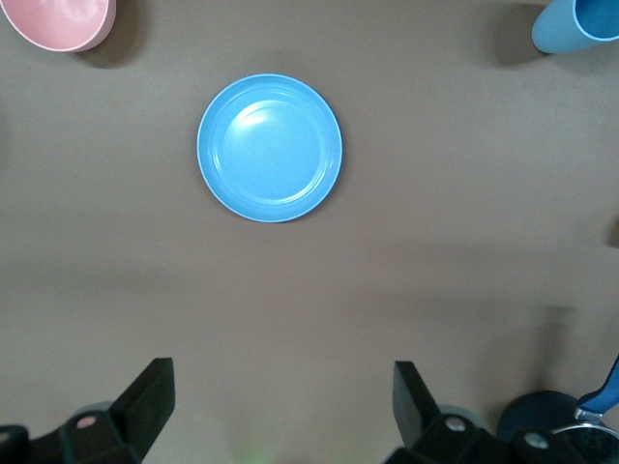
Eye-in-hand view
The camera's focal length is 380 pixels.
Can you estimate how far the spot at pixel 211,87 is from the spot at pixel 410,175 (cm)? 30.5 cm.
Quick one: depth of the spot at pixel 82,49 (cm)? 47.3 cm.
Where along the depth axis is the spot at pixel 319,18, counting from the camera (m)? 0.494 m.
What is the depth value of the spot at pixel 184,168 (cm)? 54.2 cm.
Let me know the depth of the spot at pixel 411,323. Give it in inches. 22.9 in.
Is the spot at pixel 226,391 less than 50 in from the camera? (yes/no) Yes.
